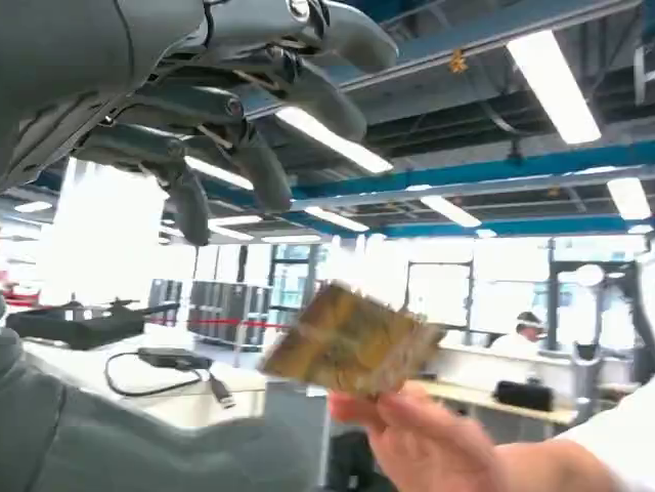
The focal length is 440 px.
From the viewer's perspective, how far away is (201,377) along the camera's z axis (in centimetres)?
52.4

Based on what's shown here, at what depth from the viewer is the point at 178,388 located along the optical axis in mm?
477

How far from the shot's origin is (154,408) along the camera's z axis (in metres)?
0.443

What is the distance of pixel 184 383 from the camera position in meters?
0.494

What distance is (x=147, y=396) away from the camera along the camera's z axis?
0.442 meters

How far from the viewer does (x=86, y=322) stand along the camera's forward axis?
1.984 ft

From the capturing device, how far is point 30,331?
2.045 feet

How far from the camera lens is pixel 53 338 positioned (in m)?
0.605
